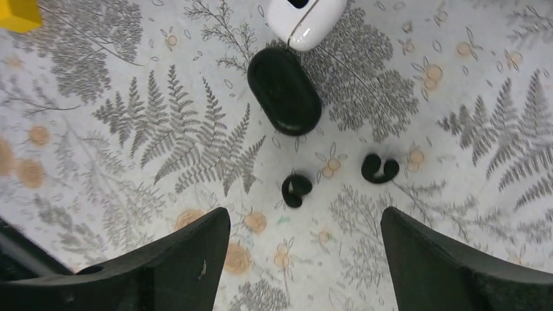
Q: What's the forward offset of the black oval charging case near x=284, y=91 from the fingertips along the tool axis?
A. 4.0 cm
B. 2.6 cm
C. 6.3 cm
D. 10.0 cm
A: D
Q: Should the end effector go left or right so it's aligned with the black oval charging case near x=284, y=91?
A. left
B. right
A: A
